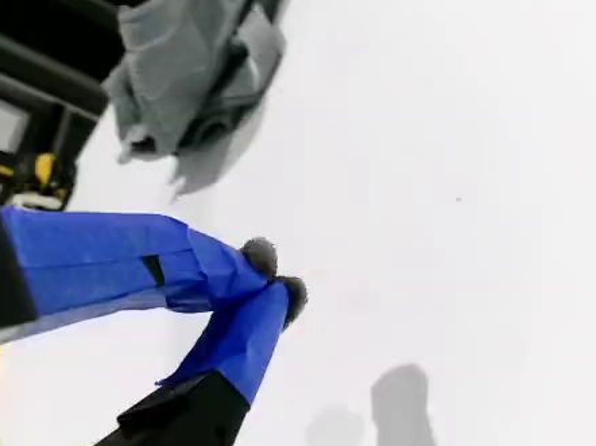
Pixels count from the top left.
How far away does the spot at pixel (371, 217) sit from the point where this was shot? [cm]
Around 19.9cm
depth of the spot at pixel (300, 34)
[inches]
Around 12.2in
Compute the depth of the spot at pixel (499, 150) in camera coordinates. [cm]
Around 16.1cm
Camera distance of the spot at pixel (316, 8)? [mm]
Around 304mm
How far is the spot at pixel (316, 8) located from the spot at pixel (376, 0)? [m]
Around 0.060m
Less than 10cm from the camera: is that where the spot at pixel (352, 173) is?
No
